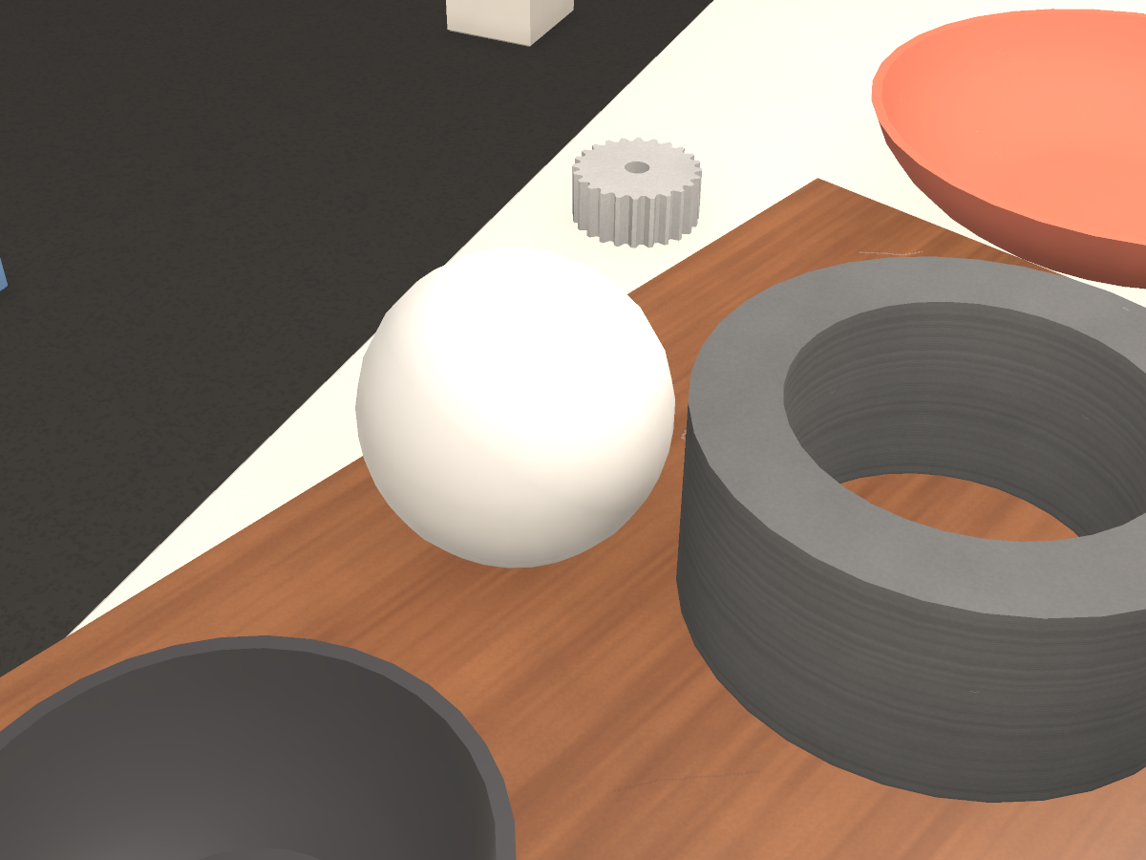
<question>Need depth of the ball @ (515, 407) from the camera. Answer in a sentence.</question>
<answer>The picture puts the ball @ (515, 407) at a depth of 0.272 m.</answer>
<question>Need depth of the spot at (200, 665) from the camera. Answer in a sentence.</question>
<answer>The picture puts the spot at (200, 665) at a depth of 0.250 m.</answer>
<question>Need depth of the spot at (1102, 698) from the camera. Answer in a sentence.</question>
<answer>The picture puts the spot at (1102, 698) at a depth of 0.252 m.</answer>
<question>Need depth of the gear @ (636, 192) from the camera. Answer in a sentence.</question>
<answer>The picture puts the gear @ (636, 192) at a depth of 0.415 m.</answer>
